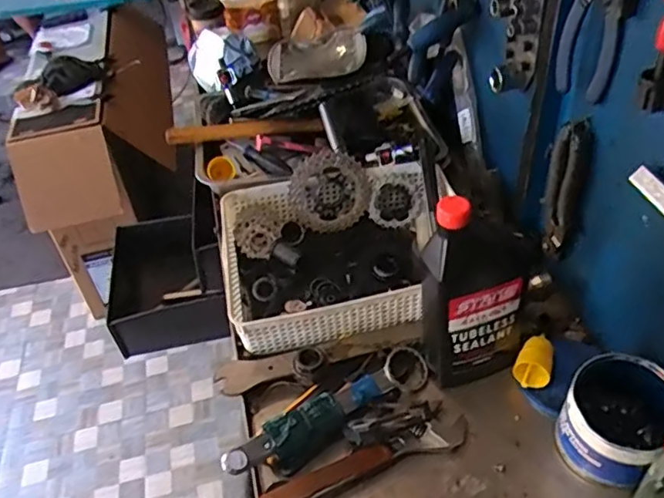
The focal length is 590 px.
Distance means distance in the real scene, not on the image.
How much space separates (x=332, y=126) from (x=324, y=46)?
0.823 ft

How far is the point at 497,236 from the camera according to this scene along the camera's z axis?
0.569 metres

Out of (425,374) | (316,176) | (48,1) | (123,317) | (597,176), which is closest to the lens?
(597,176)

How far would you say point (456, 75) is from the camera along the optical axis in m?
0.917

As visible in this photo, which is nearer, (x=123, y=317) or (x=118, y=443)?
(x=123, y=317)

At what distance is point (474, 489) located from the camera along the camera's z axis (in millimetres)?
608

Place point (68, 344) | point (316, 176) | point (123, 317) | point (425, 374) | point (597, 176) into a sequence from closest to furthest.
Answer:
point (597, 176), point (425, 374), point (316, 176), point (123, 317), point (68, 344)

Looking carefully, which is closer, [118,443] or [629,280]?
[629,280]

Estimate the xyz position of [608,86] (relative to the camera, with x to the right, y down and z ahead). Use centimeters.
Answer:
(27.1, -15.9, 57.7)

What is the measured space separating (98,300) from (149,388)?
0.406 metres

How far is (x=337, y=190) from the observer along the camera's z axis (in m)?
0.876

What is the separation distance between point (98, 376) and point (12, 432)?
0.889 feet

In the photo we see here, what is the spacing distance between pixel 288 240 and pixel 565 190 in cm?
38.7

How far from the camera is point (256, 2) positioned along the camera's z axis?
1389 millimetres

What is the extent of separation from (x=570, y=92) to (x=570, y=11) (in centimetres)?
8.9

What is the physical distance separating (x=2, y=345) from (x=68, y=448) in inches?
20.33

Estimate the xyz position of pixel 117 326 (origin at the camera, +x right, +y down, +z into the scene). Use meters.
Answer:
(-0.447, 0.162, 1.224)

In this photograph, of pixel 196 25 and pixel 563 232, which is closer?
pixel 563 232

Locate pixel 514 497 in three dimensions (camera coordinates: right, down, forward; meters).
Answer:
(0.187, 0.254, 0.601)

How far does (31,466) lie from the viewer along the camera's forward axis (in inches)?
63.21

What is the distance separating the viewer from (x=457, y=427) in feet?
2.129

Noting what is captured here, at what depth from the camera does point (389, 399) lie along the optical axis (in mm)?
689

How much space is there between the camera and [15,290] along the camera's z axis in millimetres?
2097
